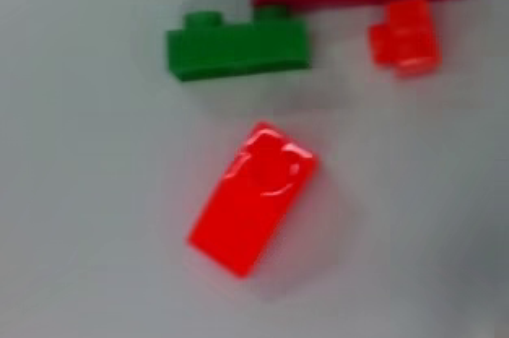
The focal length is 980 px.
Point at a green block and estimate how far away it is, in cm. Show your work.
Location: (208, 47)
Edges: (168, 48), (305, 36)
Apparent span = sqrt((305 - 168)^2 + (48 - 36)^2) = 138 px
Actual span: about 3.0 cm
Distance from the camera = focal length * actual span / apparent span = 980 * 3.0 / 138 = 21.3 cm
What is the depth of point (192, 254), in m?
0.22
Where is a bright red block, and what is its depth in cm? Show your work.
Location: (270, 169)
Edges: (214, 258), (290, 139)
Apparent span = sqrt((290 - 214)^2 + (258 - 139)^2) = 141 px
Actual span: about 3.0 cm
Distance from the camera = focal length * actual span / apparent span = 980 * 3.0 / 141 = 20.9 cm
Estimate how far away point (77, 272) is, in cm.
22.1
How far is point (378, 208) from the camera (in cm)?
22.1
